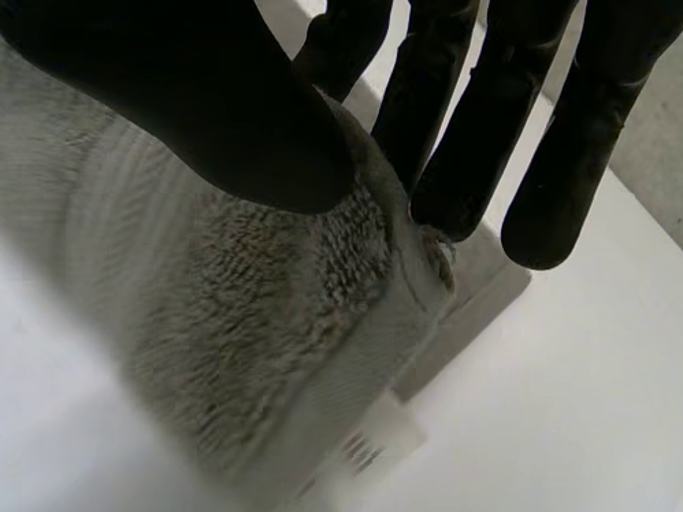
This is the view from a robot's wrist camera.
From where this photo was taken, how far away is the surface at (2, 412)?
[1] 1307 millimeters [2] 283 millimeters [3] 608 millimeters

[2] 283 millimeters

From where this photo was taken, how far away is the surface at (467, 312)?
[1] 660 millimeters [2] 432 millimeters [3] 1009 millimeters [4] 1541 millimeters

[2] 432 millimeters

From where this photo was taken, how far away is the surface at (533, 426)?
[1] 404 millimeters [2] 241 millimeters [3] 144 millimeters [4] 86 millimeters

[1] 404 millimeters

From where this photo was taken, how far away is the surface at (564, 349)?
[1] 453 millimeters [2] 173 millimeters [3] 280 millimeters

[1] 453 millimeters

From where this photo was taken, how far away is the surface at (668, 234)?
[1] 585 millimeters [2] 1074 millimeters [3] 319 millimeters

[1] 585 millimeters

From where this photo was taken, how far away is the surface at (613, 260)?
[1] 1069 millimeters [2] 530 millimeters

[2] 530 millimeters

